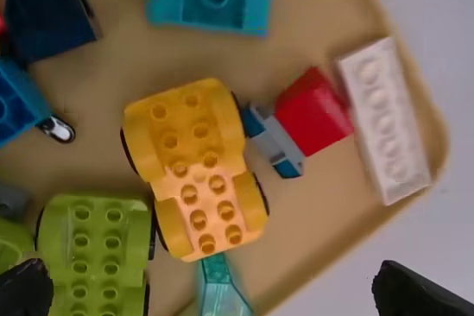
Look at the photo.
[request] If the tan tray at column 327, row 12 were picked up and set down at the yellow wheeled block at column 183, row 133, which way would it have moved across the image: left or right?
[reply] left
[request] To get the tan tray at column 327, row 12 over to the green block at column 93, row 241, would it have to go right or left in the image?
[reply] left
[request] left or right: which way does the red block at column 310, row 110 go to reach the green block at column 93, row 241?
[reply] left
[request] Gripper should close in on the tan tray at column 327, row 12. Down or up in the image?
[reply] up
[request] Down or up in the image: which way moves the gripper toward the red block at column 310, row 110?
[reply] up
[request] Is 70 mm of forward travel enough to carry the fingertips beyond the point where they line up with the yellow wheeled block at column 183, row 133? (Y/N)
[reply] N
[request] In the image, should the green block at column 93, row 241 move up or down to reach the tan tray at column 327, row 12?
[reply] up
